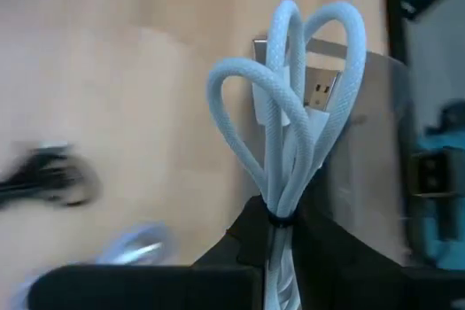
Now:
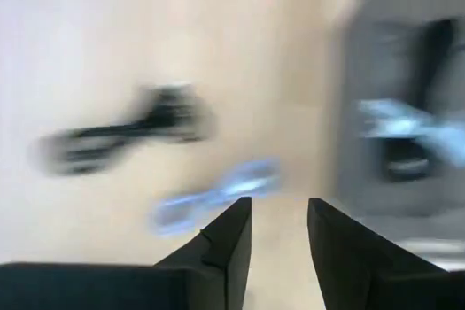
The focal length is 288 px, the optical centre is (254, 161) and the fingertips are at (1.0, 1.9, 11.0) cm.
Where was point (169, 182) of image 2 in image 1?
[37, 255]
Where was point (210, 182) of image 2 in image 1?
[89, 255]
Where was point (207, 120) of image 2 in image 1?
[91, 183]
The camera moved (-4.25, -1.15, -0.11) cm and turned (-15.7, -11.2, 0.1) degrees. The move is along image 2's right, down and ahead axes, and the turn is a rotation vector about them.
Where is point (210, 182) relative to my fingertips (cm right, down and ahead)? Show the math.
Same point in image 1: (89, 255)
Lens distortion: small
Corrected for the turn = (89, 255) rotated by (15.7, 11.2, -0.1) degrees = (163, 169)
Shift in x = 163 − 210 = -47 px
Pixels from centre = 163 − 254 = -91 px
Depth = (focal length × move right − pixels from centre × move ahead) ÷ shift = (288 × (-4.25) − (-91) × (-0.11)) ÷ (-47) = (-1224 − 10.01) ÷ (-47) = -1234.01 ÷ (-47) = 26.3 cm
Right of the camera = (x − centre x) × depth ÷ focal length = (210 − 254) × 26.3 ÷ 288 = -4.0 cm
Down from the camera = (y − centre y) × depth ÷ focal length = (182 − 161) × 26.3 ÷ 288 = 1.9 cm
From the fingertips = (right, down, depth) − fingertips = (-4.0, 1.9, 26.3) − (1.0, 1.9, 11.0) = (-5.0, 0.0, 15.3) cm
Between the fingers? no
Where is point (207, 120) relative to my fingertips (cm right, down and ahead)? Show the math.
Same point in image 1: (91, 183)
Lens distortion: small
Corrected for the turn = (91, 183) rotated by (15.7, 11.2, -0.1) degrees = (157, 105)
Shift in x = 157 − 207 = -50 px
Pixels from centre = 157 − 254 = -97 px
Depth = (focal length × move right − pixels from centre × move ahead) ÷ shift = (288 × (-4.25) − (-97) × (-0.11)) ÷ (-50) = (-1224 − 10.67) ÷ (-50) = -1234.67 ÷ (-50) = 24.7 cm
Right of the camera = (x − centre x) × depth ÷ focal length = (207 − 254) × 24.7 ÷ 288 = -4.0 cm
Down from the camera = (y − centre y) × depth ÷ focal length = (120 − 161) × 24.7 ÷ 288 = -3.5 cm
From the fingertips = (right, down, depth) − fingertips = (-4.0, -3.5, 24.7) − (1.0, 1.9, 11.0) = (-5.0, -5.4, 13.7) cm
Between the fingers? no
